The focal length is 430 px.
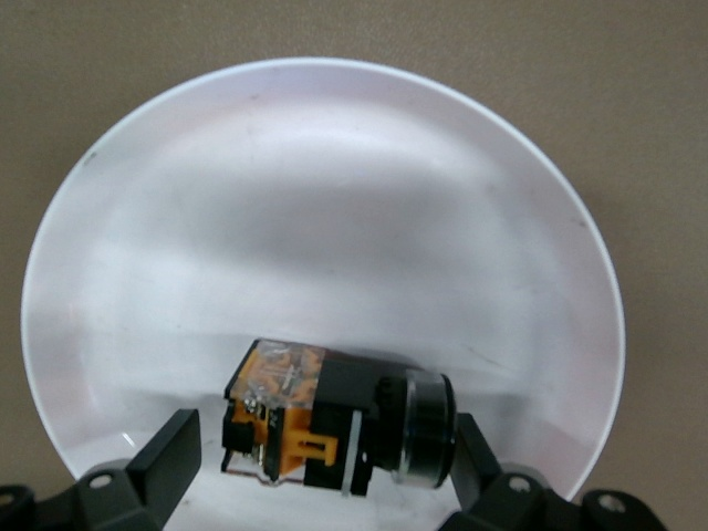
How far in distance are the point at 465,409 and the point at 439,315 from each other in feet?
0.123

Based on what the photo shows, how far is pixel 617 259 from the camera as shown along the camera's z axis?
0.460ft

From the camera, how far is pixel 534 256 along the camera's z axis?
0.134 metres

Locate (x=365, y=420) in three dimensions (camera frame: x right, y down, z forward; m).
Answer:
(0.002, 0.042, 0.118)

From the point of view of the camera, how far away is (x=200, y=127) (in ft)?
0.412

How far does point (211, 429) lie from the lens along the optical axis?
16.0 centimetres

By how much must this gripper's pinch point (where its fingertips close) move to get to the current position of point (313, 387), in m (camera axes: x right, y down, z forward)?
(-0.002, -0.025, -0.039)

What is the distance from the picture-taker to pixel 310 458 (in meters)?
0.120

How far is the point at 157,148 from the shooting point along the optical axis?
126 millimetres

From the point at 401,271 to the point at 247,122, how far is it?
6.7 centimetres

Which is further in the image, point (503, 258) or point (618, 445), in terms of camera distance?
point (618, 445)

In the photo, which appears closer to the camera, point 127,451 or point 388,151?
point 388,151

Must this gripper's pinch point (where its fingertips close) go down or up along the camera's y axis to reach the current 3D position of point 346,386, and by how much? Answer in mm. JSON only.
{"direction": "up", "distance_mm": 25}

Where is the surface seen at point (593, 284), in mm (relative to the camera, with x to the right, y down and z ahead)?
(69, 5, 125)

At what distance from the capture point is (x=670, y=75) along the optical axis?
0.412ft

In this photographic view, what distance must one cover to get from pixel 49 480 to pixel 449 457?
0.532 feet

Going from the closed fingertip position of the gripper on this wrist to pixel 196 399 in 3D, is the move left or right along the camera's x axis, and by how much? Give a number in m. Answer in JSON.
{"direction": "left", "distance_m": 0.048}

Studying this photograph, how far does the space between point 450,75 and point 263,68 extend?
5.6 centimetres

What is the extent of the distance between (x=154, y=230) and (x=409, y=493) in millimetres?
134

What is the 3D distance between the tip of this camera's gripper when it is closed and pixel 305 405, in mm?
51

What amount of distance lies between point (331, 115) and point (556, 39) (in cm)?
7.0

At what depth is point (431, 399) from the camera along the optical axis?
12.8 centimetres

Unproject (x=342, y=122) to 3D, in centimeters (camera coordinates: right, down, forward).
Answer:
(-0.4, -4.3, 12.7)

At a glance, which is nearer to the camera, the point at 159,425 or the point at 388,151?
the point at 388,151

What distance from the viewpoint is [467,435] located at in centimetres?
13.0
